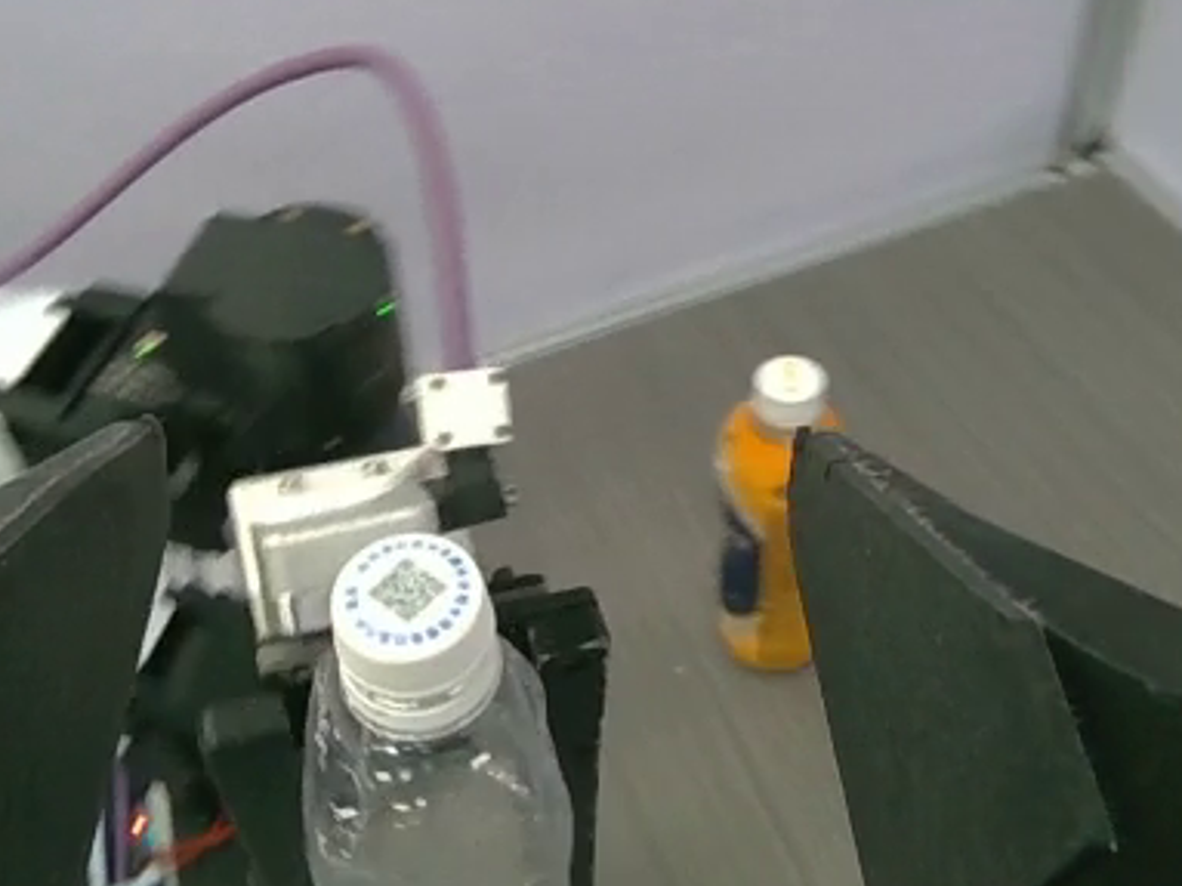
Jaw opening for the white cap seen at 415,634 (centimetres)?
2.8 centimetres

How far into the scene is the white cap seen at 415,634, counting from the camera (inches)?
8.5 inches

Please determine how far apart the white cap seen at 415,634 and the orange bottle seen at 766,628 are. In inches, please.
19.1 inches

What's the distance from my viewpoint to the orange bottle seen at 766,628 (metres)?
0.656 metres

